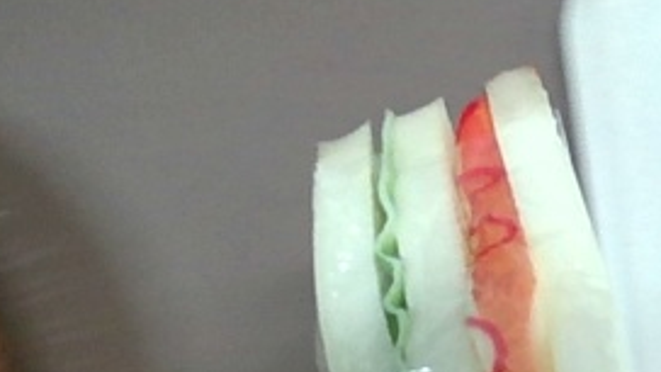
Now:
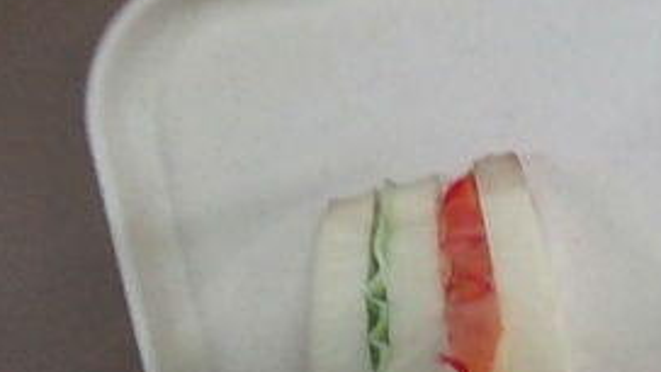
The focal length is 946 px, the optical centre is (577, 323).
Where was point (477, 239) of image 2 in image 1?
moved
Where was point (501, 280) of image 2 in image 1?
moved
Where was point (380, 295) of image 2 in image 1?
moved
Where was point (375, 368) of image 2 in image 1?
moved
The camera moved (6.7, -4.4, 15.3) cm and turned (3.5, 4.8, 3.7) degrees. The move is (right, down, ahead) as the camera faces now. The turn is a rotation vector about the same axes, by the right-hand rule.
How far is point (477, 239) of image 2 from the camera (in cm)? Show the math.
In image 1: it moved, so can't triangulate
Estimated depth ≈ 18.2 cm
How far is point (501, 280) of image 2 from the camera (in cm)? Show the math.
In image 1: it moved, so can't triangulate
Estimated depth ≈ 17.9 cm
